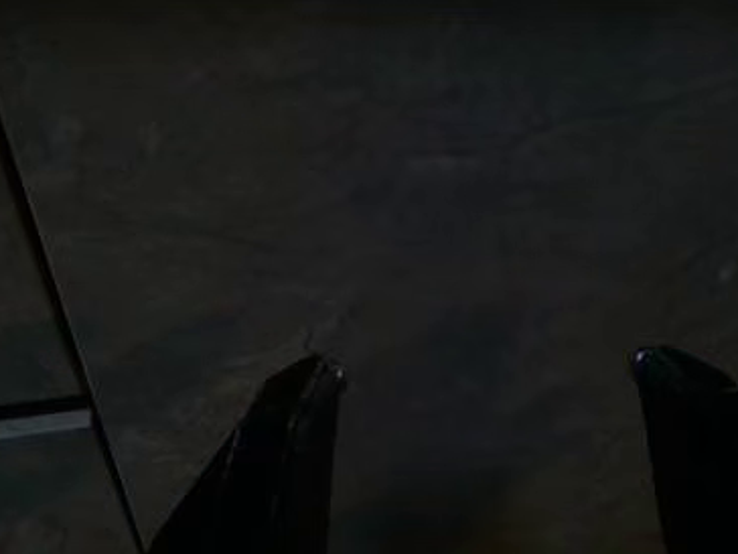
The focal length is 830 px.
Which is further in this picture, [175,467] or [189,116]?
[175,467]

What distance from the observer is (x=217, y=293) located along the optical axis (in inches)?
7.69

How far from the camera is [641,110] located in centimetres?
17.6

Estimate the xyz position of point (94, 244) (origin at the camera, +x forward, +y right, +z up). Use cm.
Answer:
(18.2, -5.8, 0.7)

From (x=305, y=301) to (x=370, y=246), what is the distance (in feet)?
0.073

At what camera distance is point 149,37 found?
152 millimetres

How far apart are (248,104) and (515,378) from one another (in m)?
0.123

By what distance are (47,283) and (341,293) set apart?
0.215ft

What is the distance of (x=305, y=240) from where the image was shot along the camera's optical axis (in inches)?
7.38

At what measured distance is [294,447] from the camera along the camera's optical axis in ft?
0.284

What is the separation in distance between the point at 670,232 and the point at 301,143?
0.328 ft

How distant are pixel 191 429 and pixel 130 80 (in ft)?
0.354

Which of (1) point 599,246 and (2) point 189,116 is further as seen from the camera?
(1) point 599,246

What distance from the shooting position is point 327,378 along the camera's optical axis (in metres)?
0.107

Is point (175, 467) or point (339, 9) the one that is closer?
point (339, 9)

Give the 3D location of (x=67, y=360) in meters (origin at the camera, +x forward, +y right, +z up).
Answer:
(0.205, -0.072, -0.020)

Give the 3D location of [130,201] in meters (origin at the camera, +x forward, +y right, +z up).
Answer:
(0.176, -0.049, 0.016)

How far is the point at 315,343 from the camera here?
215 millimetres

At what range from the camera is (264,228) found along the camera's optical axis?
0.183 meters

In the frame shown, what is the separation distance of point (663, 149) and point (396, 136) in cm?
6.4

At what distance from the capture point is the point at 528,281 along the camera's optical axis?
0.212 m
